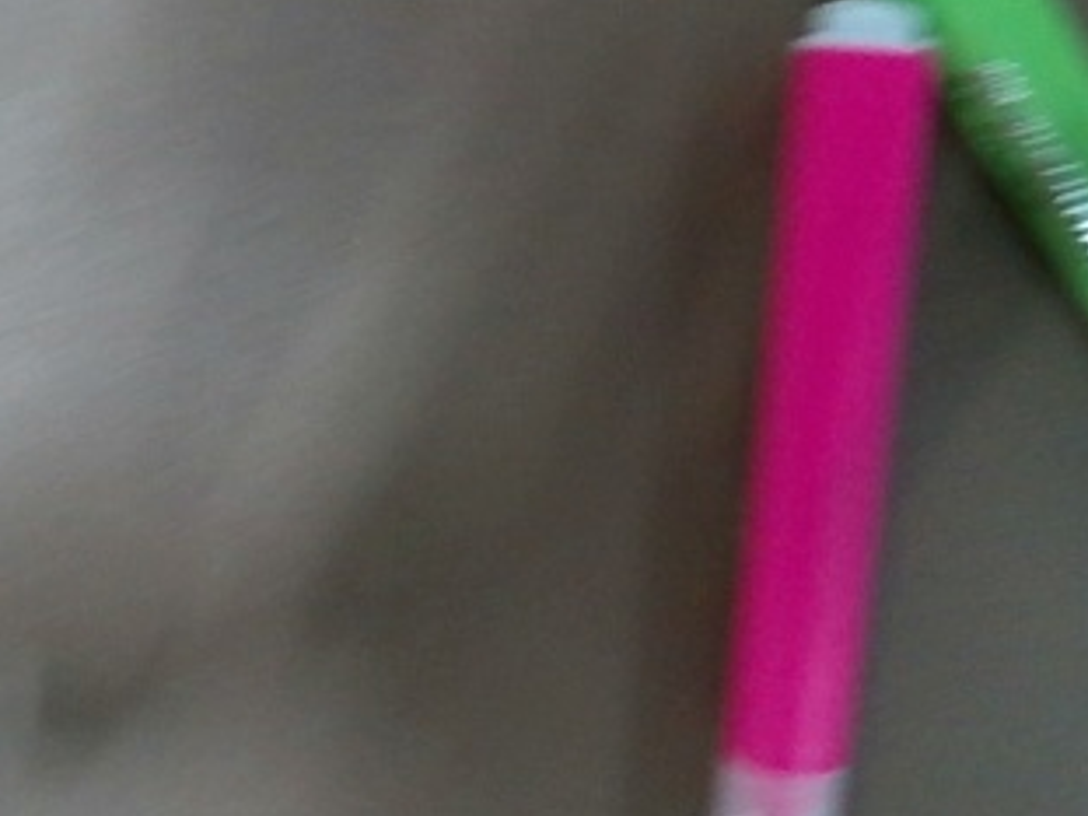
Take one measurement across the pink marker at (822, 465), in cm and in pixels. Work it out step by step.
Real span ≈ 1.7 cm
Edges: (751, 458), (887, 473)
Apparent span = √((887 − 751)² + (473 − 458)²) = 137 px
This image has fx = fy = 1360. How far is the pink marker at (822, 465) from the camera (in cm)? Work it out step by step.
Depth = focal length × real span ÷ apparent span = 1360 × 1.7 ÷ 137 = 16.9 cm
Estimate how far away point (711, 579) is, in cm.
18.0
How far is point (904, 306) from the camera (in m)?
0.174
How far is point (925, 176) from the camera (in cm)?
17.2
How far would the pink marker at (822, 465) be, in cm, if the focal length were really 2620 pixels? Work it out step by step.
Depth = focal length × real span ÷ apparent span = 2620 × 1.7 ÷ 137 = 32.5 cm
